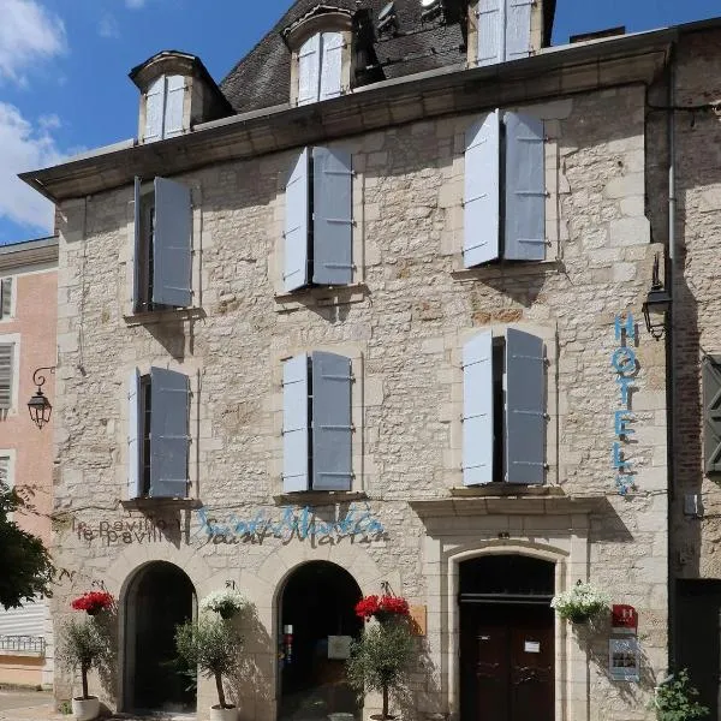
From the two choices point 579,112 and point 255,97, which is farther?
point 255,97

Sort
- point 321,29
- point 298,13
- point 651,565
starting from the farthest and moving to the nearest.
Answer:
point 298,13 > point 321,29 > point 651,565

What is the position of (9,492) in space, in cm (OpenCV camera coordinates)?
(-359, 134, 1136)

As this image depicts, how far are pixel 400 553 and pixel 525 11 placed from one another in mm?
6340

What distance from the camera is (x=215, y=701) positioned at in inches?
522

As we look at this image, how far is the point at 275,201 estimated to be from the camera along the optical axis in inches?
544

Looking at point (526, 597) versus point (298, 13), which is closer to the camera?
point (526, 597)

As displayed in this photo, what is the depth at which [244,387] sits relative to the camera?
537 inches

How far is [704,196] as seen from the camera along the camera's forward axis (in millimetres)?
11883

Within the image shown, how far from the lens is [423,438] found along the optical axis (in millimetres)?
12508

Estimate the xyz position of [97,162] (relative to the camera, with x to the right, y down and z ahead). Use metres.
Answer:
(-3.53, -2.66, 14.96)

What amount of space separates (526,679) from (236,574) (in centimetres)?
367

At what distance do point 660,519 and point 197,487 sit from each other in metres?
5.61

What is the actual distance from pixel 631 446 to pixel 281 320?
446 centimetres

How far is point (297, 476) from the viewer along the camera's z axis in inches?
510

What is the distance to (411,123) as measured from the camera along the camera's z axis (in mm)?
13156

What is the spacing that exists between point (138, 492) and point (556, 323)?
18.5 feet

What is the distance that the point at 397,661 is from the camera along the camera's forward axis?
11945 mm

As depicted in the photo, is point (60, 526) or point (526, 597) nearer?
point (526, 597)

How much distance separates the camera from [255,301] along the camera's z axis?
13.7 meters

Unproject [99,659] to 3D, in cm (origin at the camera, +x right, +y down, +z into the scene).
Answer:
(-329, 376, 1402)

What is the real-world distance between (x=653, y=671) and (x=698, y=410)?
2698mm

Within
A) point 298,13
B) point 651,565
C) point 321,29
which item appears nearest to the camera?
point 651,565
